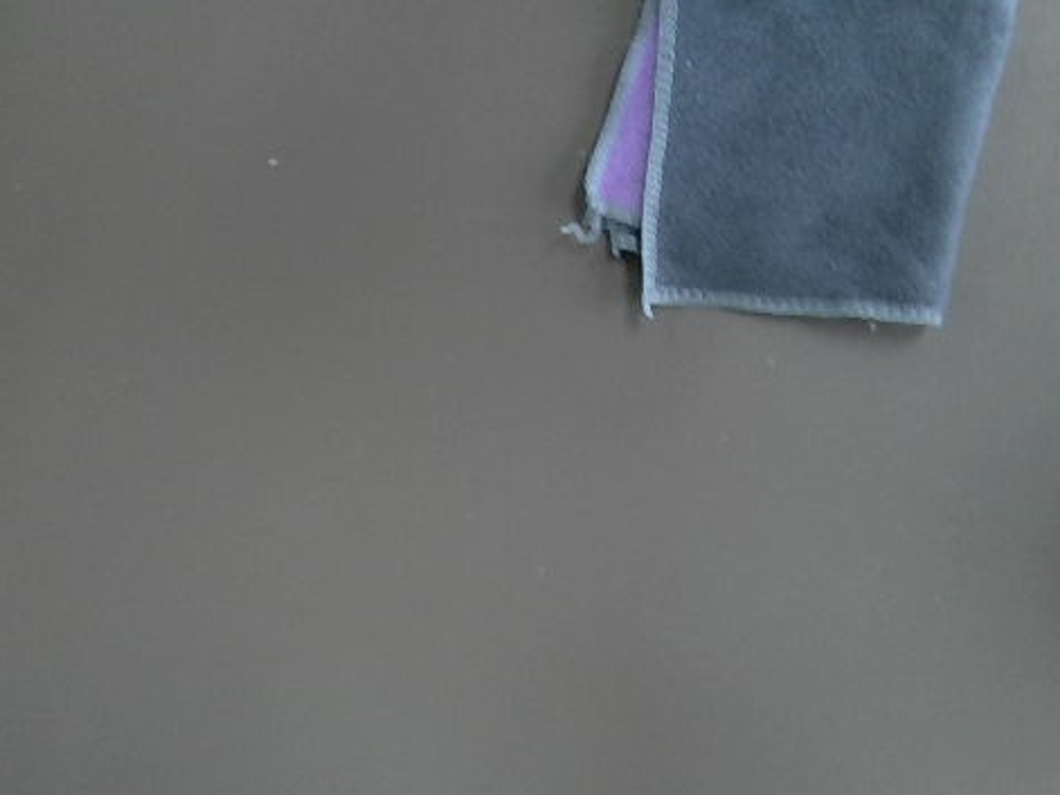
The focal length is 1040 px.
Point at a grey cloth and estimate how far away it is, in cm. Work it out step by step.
Position in the image: (831, 68)
Edge pixels: (654, 110), (985, 129)
Apparent size = √((985 - 654)² + (129 - 110)²) = 332 px
True size ≈ 11.3 cm
Distance = focal length · true size / apparent size = 1040 · 11.3 / 332 = 35.4 cm
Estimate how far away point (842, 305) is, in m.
0.361
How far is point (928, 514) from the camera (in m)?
0.370
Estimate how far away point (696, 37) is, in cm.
36.4
